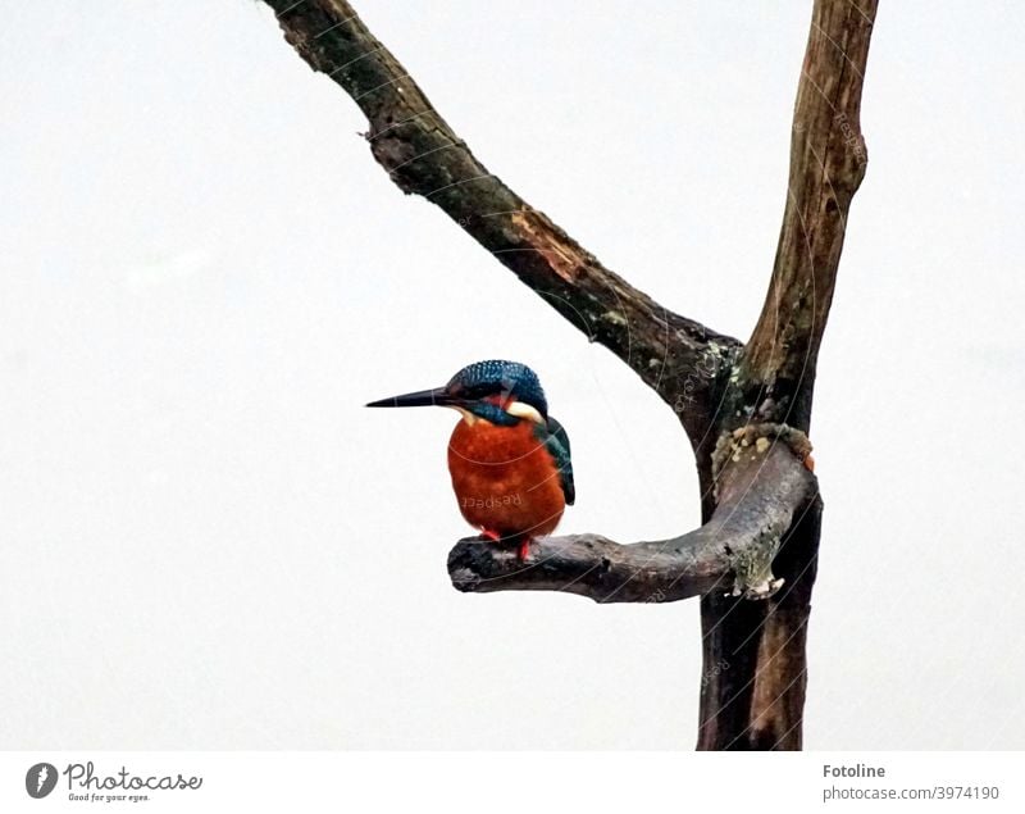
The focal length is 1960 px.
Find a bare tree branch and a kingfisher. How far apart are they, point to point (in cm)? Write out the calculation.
Bare tree branch: pixel (664, 562), depth ≈ 95.0 cm
Kingfisher: pixel (502, 451), depth ≈ 88.8 cm
Offset in the image plane ≈ 9.5 cm
Depth offset = 95.0 − 88.8 = 6.2 cm
Distance = √(offset in the image plane² + depth offset²) = √(9.5² + 6.2²) = 11.3 cm
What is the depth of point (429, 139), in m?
1.030
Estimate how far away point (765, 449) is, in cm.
112.9
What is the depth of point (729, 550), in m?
1.006
